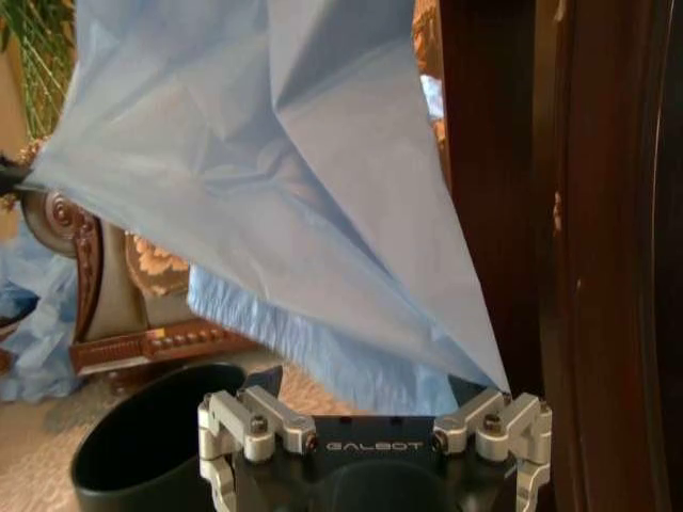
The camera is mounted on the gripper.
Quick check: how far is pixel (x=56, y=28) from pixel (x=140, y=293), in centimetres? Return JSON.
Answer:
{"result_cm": 146.1}
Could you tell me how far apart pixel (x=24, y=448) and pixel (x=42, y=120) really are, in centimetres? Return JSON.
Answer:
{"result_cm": 138.4}
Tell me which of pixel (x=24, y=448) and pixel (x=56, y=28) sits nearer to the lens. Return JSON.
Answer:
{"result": "pixel (x=24, y=448)"}
